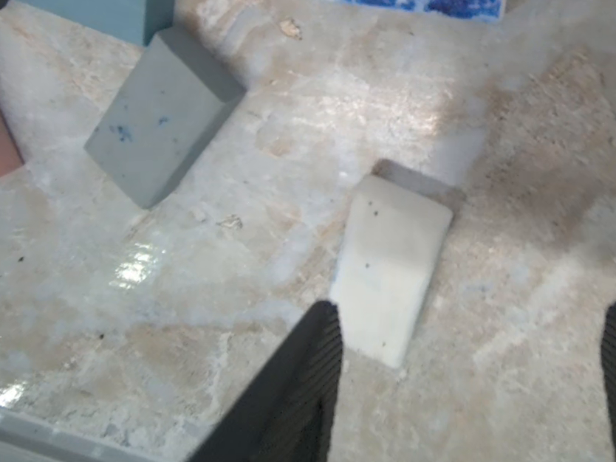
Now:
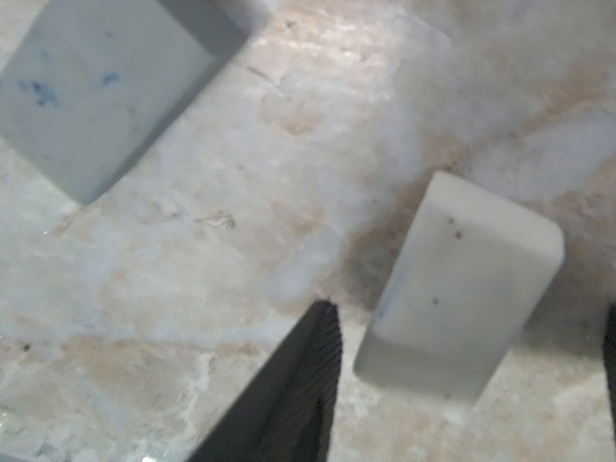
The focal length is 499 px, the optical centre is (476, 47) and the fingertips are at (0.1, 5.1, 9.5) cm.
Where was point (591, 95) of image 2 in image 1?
[459, 115]
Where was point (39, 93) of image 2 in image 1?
[121, 133]
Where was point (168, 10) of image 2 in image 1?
[197, 75]
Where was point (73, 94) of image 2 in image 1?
[141, 132]
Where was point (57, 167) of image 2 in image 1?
[130, 182]
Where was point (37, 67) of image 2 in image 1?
[121, 116]
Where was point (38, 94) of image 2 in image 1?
[121, 134]
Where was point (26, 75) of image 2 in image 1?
[114, 121]
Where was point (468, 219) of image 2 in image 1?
[382, 203]
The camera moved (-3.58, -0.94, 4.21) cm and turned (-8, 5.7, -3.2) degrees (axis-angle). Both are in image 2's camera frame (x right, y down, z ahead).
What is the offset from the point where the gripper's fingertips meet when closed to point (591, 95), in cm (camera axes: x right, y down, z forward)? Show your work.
In image 1: (459, 115)
Lens distortion: small
Corrected for the turn = (459, 115) rotated by (8, -5.7, 3.2) degrees = (407, 43)
Parallax in x = 407 - 591 = -184 px
Pixels from centre = 407 - 476 = -69 px
Depth = (focal length * move right - pixels from centre * move ahead) / parallax = (499 * (-3.58) - (-69) * 4.21) / (-184) = (-1786.42 - (-290.49)) / (-184) = -1495.93 / (-184) = 8.1 cm
Right of the camera = (x - centre x) * depth / focal length = (591 - 476) * 8.1 / 499 = 1.9 cm
Down from the camera = (y - centre y) * depth / focal length = (95 - 47) * 8.1 / 499 = 0.8 cm
Offset = (right, down, depth) - fingertips = (1.9, 0.8, 8.1) - (0.1, 5.1, 9.5) = (1.8, -4.3, -1.4) cm
Is that point where the fingertips would close? no
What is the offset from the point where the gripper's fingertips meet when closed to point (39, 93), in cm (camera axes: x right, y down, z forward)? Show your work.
In image 1: (121, 133)
Lens distortion: small, but non-square pixels can throw off triangulation
Depth by eye ≈ 8.4 cm
Right of the camera = (x - centre x) * depth / focal length = (39 - 476) * 8.4 / 499 = -7.4 cm
Down from the camera = (y - centre y) * depth / focal length = (93 - 47) * 8.4 / 499 = 0.8 cm
Offset = (right, down, depth) - fingertips = (-7.4, 0.8, 8.4) - (0.1, 5.1, 9.5) = (-7.5, -4.3, -1.1) cm
Is that point where the fingertips would close? no
